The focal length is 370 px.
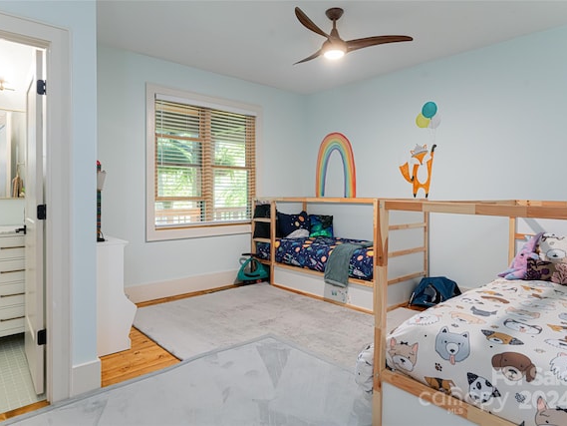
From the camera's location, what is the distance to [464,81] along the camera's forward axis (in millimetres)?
3677

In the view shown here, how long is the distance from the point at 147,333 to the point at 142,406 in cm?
105

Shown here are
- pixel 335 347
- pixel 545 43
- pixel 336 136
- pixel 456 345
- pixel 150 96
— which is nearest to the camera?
pixel 456 345

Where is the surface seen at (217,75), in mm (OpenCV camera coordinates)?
(-777, -1620, 4289)

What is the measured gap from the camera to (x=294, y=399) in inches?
76.6

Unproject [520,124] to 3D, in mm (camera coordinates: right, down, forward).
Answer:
(2138, -801, 3344)

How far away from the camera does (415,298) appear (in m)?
3.62

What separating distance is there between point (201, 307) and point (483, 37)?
11.7 ft

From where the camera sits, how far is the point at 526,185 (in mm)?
3310

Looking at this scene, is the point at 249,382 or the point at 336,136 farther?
the point at 336,136

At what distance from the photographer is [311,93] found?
515 cm

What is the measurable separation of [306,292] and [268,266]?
2.53 ft

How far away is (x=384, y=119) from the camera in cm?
435

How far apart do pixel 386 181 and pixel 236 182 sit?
1.83m

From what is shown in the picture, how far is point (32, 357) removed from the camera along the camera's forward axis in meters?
2.09

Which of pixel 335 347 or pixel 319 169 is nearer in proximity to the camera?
pixel 335 347

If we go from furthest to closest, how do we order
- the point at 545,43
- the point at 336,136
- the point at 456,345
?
the point at 336,136 > the point at 545,43 > the point at 456,345

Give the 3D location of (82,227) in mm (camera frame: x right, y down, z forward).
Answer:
(-1101, 82, 1975)

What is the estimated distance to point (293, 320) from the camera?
3172 millimetres

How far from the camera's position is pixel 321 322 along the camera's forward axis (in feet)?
10.3

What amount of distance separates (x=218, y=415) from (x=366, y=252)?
6.95 feet

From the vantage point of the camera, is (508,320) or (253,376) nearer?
(508,320)

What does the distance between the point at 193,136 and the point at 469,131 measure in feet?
9.65
